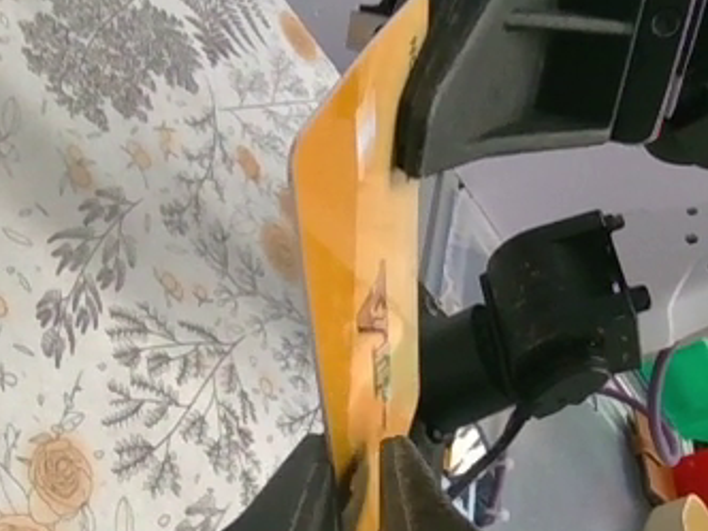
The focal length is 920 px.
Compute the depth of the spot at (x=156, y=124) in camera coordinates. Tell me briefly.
The depth of the spot at (x=156, y=124) is 47.2 cm.
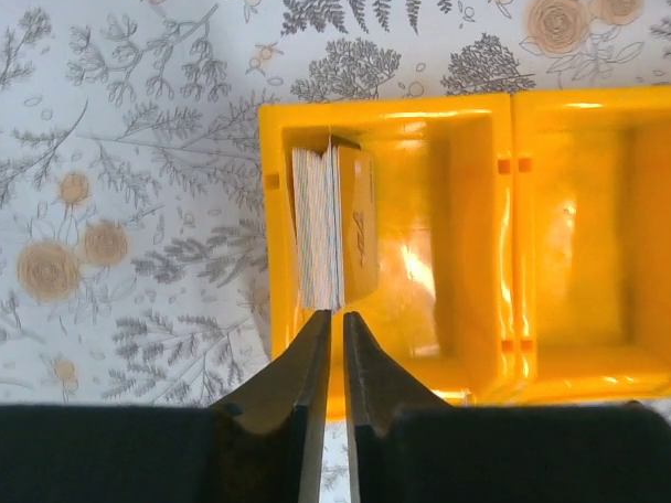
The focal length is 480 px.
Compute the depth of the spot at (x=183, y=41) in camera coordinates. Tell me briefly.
The depth of the spot at (x=183, y=41) is 29.3 cm.
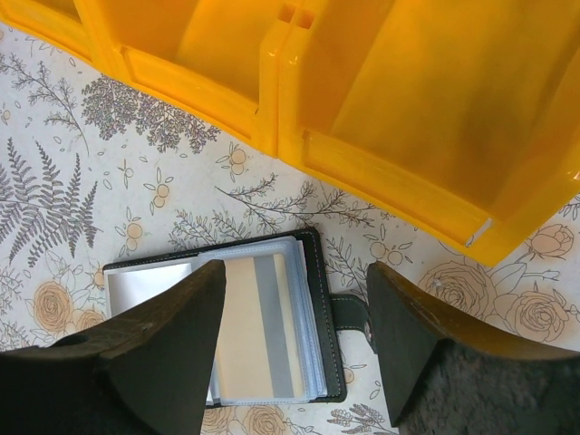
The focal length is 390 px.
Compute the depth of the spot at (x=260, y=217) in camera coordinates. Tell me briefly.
The depth of the spot at (x=260, y=217) is 25.0 cm.
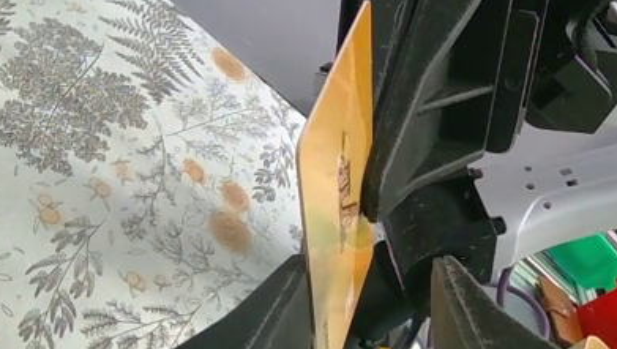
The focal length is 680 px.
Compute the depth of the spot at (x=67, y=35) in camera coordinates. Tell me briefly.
The depth of the spot at (x=67, y=35) is 53.3 cm.
